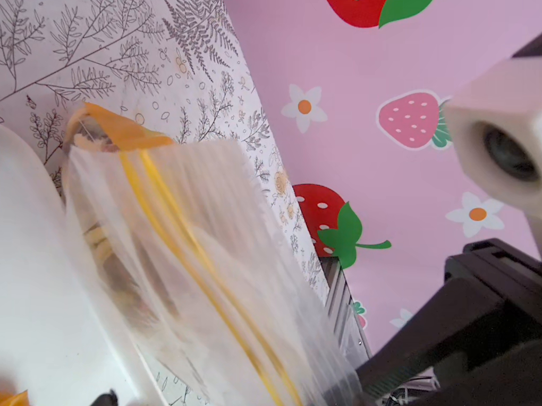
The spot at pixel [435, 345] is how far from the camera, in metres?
It's roughly 0.126 m from the lens.

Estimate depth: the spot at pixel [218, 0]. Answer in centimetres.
Looks like 37.5 cm.

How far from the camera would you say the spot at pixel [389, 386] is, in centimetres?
12.6 cm, roughly.

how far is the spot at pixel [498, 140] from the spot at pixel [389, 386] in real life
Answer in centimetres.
roughly 8.1 cm

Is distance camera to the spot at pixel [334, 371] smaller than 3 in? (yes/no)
no

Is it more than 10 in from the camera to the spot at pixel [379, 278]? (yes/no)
yes

